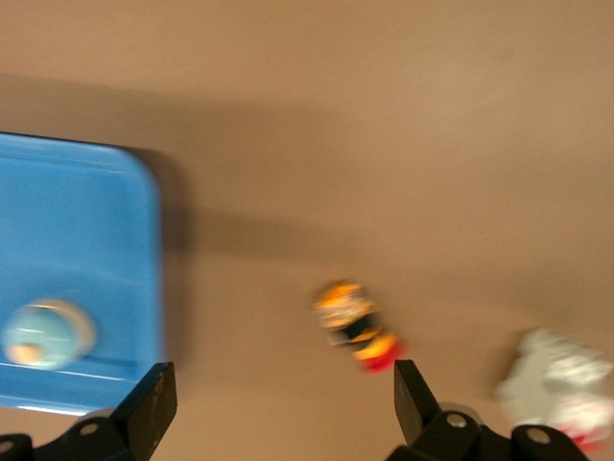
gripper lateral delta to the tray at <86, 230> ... Left: 18.4 centimeters.
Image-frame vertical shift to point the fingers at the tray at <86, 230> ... Up.
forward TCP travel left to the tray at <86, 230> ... 17.0 centimeters.
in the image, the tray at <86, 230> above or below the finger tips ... Above.
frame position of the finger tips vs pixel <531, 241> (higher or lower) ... Lower.
